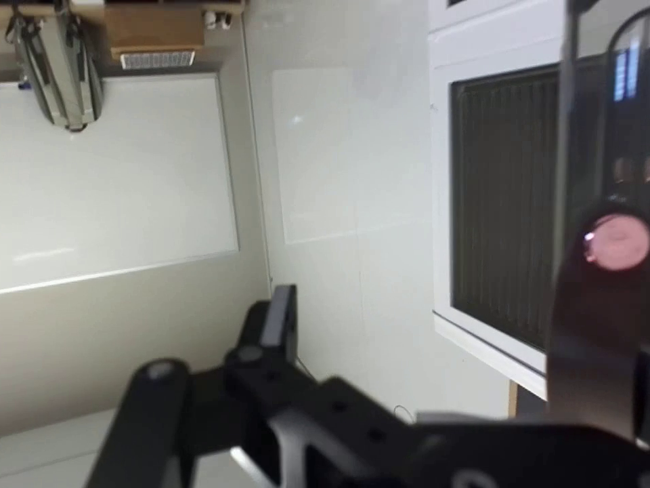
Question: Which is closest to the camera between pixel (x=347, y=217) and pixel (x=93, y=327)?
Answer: pixel (x=347, y=217)

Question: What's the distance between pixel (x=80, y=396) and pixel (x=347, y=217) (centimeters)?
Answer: ~183 centimeters

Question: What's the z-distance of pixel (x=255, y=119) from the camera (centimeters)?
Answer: ~238 centimeters

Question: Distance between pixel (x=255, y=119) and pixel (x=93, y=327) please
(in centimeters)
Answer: ~128 centimeters

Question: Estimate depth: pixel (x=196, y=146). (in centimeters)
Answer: ~240 centimeters

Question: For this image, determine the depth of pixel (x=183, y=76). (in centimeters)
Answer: ~232 centimeters

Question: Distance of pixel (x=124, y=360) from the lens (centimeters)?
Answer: ~253 centimeters

